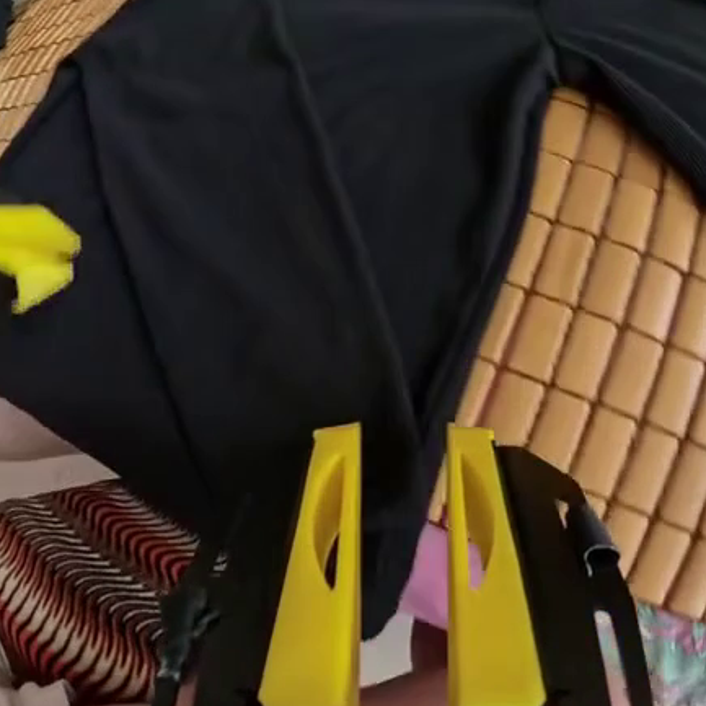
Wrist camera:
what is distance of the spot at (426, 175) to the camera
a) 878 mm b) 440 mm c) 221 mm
c) 221 mm
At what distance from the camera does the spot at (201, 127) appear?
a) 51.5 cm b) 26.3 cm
b) 26.3 cm
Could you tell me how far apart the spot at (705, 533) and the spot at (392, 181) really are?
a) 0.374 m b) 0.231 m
b) 0.231 m
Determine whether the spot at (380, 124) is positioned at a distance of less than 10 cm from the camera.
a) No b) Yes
a) No
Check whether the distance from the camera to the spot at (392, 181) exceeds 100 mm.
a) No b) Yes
b) Yes
